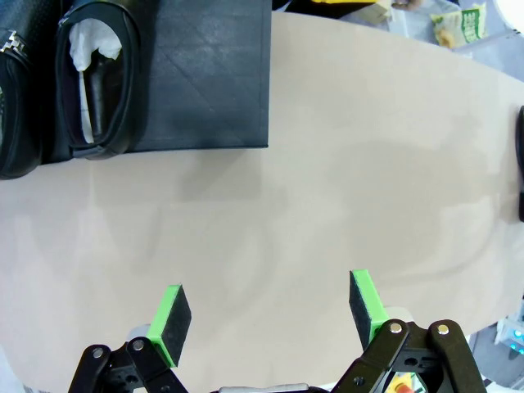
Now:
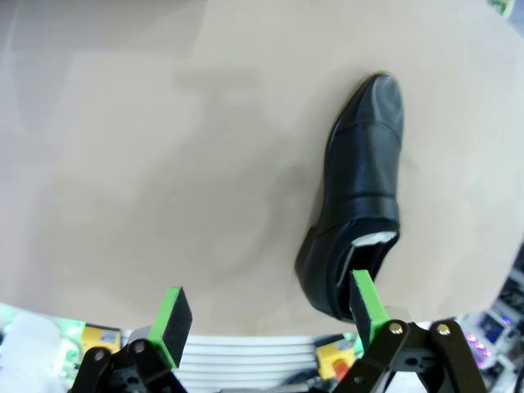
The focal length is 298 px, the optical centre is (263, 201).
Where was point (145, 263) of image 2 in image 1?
[250, 350]
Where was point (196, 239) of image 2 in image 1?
[286, 325]
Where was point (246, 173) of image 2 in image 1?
[315, 272]
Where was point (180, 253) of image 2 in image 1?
[276, 337]
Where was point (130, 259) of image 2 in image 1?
[238, 349]
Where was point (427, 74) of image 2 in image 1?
[431, 155]
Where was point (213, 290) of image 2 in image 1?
[302, 357]
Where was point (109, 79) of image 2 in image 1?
[201, 226]
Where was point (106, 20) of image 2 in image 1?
[185, 179]
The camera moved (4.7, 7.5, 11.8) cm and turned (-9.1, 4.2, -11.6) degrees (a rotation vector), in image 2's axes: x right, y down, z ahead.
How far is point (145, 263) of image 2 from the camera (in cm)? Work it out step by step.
In image 1: (250, 350)
Lens distortion: too large to triangulate
Depth by eye ≈ 32.0 cm
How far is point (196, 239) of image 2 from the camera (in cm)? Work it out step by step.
In image 1: (286, 325)
Lens distortion: too large to triangulate
Depth by eye ≈ 32.4 cm
